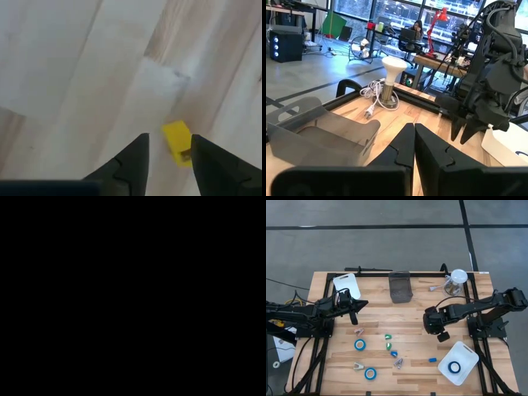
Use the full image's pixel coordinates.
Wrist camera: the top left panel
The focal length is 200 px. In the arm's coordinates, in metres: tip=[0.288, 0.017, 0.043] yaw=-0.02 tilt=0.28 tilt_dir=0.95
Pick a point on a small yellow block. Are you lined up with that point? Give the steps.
Small yellow block: at (177, 142)
Going straight down, the gripper lands at: (154, 122)
Error right in the picture ≈ 0.013 m
Error up in the picture ≈ -0.013 m
Picture right, in the arm's axes = (cos(yaw), sin(yaw)) = (cos(-0.02), sin(-0.02)) = (1.000, -0.020)
Picture up, in the arm's axes = (-sin(yaw), cos(yaw)) = (0.020, 1.000)
Move = error right * picture right + error up * picture up = 0.013 * (1.000, -0.020) + (-0.013) * (0.020, 1.000) = (0.013, -0.013) m
Target = tip + move = (0.288, 0.017) + (0.013, -0.013) = (0.301, 0.004) m
Length of the move = sqrt(0.013^2 + (-0.013)^2) = 0.018 m
Lined up (within 0.02 m)? 0.018 < 0.02, so yes
